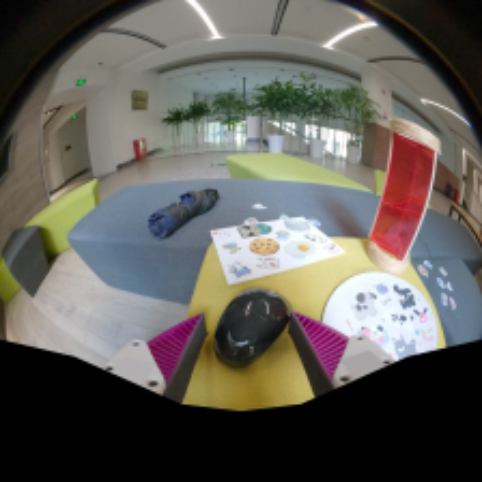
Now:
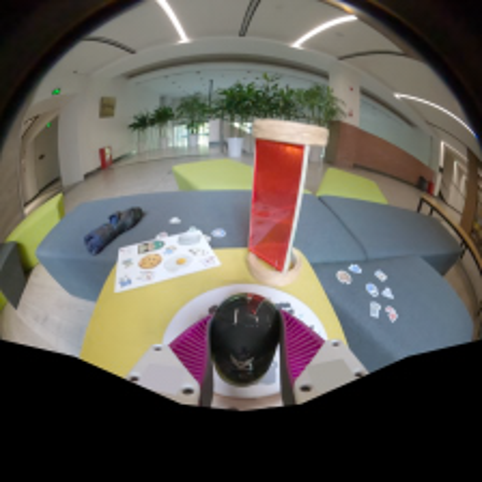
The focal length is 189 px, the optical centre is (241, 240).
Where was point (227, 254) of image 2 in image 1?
[344, 243]
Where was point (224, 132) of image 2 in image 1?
[264, 129]
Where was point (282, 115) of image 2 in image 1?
[321, 114]
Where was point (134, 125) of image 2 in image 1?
[168, 119]
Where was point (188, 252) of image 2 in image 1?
[305, 239]
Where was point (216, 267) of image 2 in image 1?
[343, 255]
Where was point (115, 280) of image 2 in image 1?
[222, 269]
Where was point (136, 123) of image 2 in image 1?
[170, 117]
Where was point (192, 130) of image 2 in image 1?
[229, 126]
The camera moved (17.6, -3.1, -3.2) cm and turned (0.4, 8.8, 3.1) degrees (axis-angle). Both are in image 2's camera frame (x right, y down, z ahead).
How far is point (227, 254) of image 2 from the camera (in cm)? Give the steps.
Same point in image 1: (344, 243)
Lens distortion: too large to triangulate
Depth by eye ≈ 38.0 cm
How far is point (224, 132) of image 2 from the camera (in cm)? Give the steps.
Same point in image 1: (264, 129)
Lens distortion: too large to triangulate
Depth by eye ≈ 425.3 cm
